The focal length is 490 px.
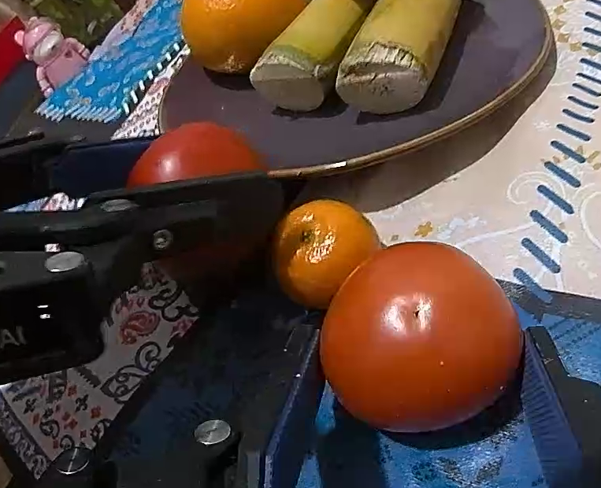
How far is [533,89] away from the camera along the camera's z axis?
17.1 cm

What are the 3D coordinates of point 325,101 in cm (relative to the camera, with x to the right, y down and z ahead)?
(1.0, -6.4, 21.4)

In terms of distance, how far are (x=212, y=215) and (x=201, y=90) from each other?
153mm

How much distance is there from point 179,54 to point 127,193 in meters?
0.25

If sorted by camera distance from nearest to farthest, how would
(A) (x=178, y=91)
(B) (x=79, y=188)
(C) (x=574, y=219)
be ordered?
(C) (x=574, y=219)
(B) (x=79, y=188)
(A) (x=178, y=91)

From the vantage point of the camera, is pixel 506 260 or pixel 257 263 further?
pixel 257 263

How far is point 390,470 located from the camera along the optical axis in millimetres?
120

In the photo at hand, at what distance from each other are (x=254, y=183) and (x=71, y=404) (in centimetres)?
11.1

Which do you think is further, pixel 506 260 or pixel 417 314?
pixel 506 260

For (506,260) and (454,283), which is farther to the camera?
(506,260)

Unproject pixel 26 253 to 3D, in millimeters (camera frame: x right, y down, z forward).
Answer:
(-50, 2, 78)

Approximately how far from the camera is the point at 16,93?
94.4cm

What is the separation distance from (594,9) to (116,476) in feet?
0.80

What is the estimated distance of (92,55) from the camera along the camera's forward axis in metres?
0.99

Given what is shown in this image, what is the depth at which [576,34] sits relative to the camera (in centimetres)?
17.6

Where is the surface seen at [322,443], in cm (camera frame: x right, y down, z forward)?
(0.4, 5.7, 13.2)

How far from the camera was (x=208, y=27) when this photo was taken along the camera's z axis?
22.5 cm

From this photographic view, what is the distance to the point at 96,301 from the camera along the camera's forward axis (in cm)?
8.0

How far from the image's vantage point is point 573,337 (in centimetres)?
11.6

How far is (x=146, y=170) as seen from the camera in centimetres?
13.8

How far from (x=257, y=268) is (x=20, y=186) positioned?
9.1 cm

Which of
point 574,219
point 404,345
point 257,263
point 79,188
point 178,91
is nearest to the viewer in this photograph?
point 404,345

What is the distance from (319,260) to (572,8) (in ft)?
0.56
